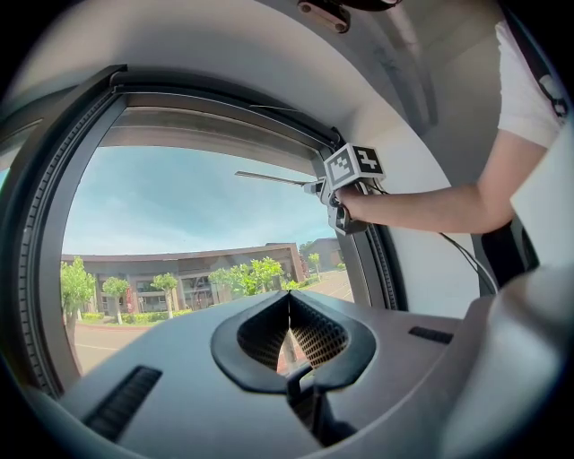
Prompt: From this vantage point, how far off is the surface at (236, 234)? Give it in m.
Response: 0.368 m.

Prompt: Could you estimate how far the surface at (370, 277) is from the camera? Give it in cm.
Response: 40.4 cm.

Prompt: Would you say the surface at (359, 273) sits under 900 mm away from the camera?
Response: Yes.

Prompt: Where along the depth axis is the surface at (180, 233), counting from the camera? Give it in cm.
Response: 29.0 cm.

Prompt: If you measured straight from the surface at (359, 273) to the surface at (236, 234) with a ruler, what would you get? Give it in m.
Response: 0.448 m.

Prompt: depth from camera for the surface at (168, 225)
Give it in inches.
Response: 10.8 in.

